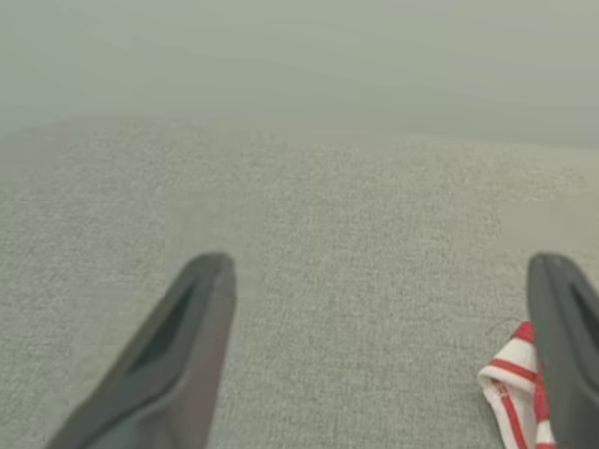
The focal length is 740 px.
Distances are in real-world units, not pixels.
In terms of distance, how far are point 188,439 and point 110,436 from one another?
12mm

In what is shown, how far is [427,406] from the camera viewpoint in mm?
278

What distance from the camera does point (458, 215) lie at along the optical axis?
1.322 feet

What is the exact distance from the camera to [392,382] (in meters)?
0.289

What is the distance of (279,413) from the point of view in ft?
0.905

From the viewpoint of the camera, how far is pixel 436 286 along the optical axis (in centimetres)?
34.2

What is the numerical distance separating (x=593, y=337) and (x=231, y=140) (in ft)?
1.411

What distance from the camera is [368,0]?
766 millimetres

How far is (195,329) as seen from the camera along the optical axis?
9.0 centimetres

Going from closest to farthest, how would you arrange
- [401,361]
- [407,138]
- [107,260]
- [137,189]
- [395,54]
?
[401,361] < [107,260] < [137,189] < [407,138] < [395,54]

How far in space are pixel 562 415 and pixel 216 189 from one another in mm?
357

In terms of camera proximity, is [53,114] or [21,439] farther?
[53,114]

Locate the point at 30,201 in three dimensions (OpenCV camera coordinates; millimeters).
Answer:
(-150, -13, 423)

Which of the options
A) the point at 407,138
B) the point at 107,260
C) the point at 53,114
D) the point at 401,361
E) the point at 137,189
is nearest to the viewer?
the point at 401,361

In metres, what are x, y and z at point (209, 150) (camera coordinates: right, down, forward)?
(-0.058, -0.048, 0.486)

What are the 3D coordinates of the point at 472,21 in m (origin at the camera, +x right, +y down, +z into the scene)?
(0.183, -0.215, 0.764)

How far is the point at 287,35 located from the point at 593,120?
35.4 centimetres

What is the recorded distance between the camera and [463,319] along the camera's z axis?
0.320 metres

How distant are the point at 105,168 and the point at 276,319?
193 mm

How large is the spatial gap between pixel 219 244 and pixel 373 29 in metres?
0.475

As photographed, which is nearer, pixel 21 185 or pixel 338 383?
pixel 338 383

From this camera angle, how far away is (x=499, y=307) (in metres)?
0.328

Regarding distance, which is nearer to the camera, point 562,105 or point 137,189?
point 137,189
